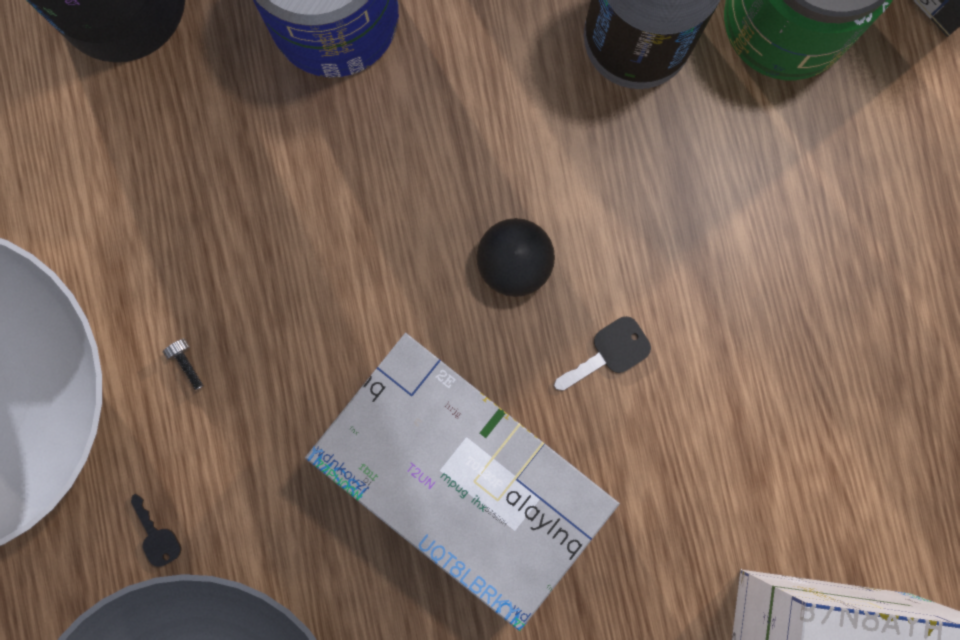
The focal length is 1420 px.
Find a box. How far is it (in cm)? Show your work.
Position in the image: (462, 481)
Edge pixels: (355, 396), (569, 567)
Span in pixels = √((569 - 355)² + (567 - 396)²) = 274 px
Actual span ≈ 13.8 cm
Distance = focal length × actual span / span in pixels = 1420 × 13.8 / 274 = 71.5 cm
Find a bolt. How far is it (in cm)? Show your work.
Position in the image: (183, 361)
Edge pixels: (173, 343), (196, 390)
Span in pixels = √((196 - 173)² + (390 - 343)²) = 52 px
Actual span ≈ 2.9 cm
Distance = focal length × actual span / span in pixels = 1420 × 2.9 / 52 = 79.2 cm
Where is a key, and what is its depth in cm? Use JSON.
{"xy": [156, 537], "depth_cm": 77.7}
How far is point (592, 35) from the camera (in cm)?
76.6
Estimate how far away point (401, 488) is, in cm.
71.3
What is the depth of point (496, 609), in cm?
70.8
